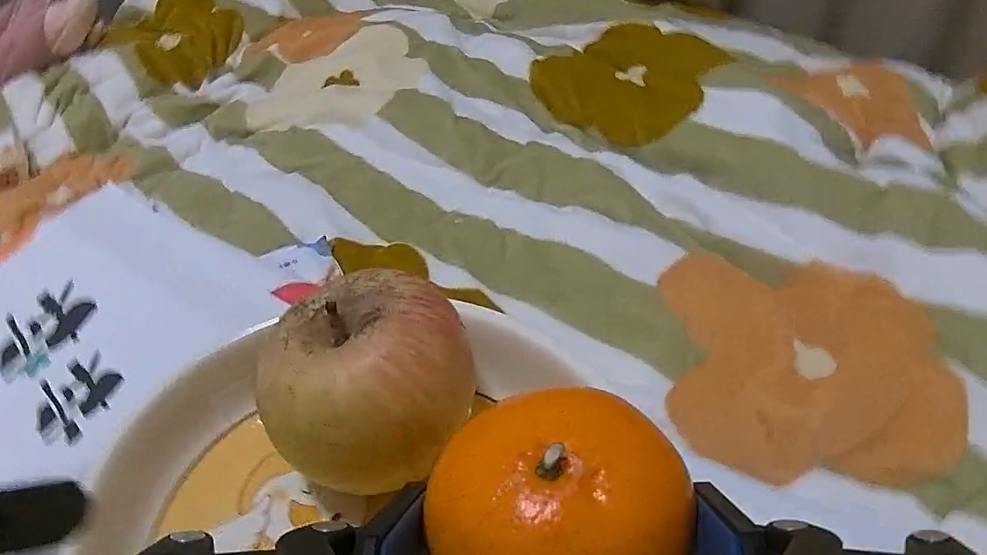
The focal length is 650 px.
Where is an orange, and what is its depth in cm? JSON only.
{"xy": [557, 516], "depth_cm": 11.0}
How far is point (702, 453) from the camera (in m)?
0.44
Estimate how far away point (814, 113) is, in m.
0.67
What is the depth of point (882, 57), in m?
0.96
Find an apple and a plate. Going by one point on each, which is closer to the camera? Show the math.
Apple: at (364, 379), depth: about 17.6 cm
Plate: at (135, 450), depth: about 19.7 cm
Depths: 17.6 < 19.7
Closer to the camera: apple
